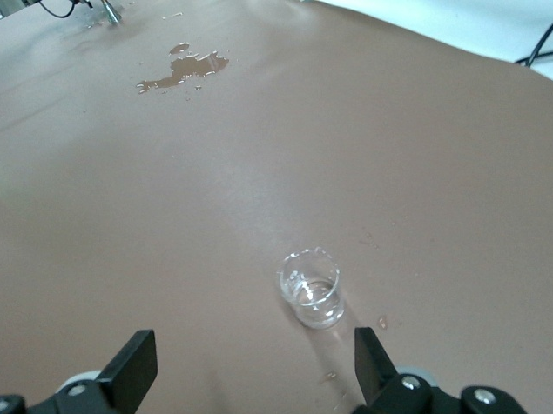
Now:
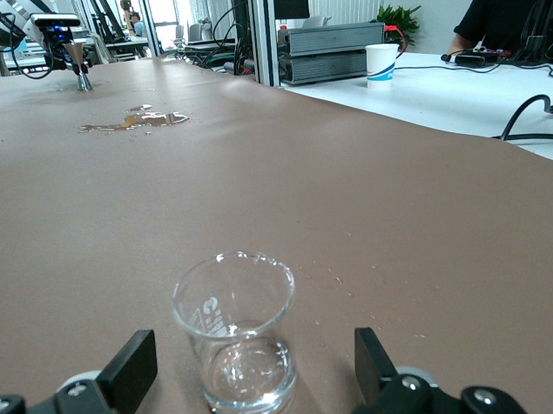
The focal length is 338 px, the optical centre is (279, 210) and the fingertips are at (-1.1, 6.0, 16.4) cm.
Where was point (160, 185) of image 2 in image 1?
[228, 154]
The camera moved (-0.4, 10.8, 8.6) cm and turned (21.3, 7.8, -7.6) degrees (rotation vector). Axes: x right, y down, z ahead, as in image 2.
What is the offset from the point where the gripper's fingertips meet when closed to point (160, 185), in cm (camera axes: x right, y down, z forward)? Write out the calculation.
Same point in image 1: (228, 154)
Lens distortion: small
Corrected for the turn = (228, 154) rotated by (-21.3, -7.8, 7.6) degrees = (179, 271)
Shift in y = 271 - 185 = 86 px
Pixels from centre = 271 - 210 = 61 px
Depth = (focal length * move down - pixels from centre * move ahead) / shift = (338 * 10.8 - 61 * 8.6) / 86 = (3650.4 - 524.6) / 86 = 3125.8 / 86 = 36.3 cm
Right of the camera = (x - centre x) * depth / focal length = (160 - 279) * 36.3 / 338 = -12.8 cm
Down from the camera = (y - centre y) * depth / focal length = (185 - 210) * 36.3 / 338 = -2.7 cm
From the fingertips = (right, down, depth) - fingertips = (-12.8, -2.7, 36.3) - (-1.1, 6.0, 16.4) = (-11.7, -8.7, 19.9) cm
Would the fingertips close on that exact spot? no
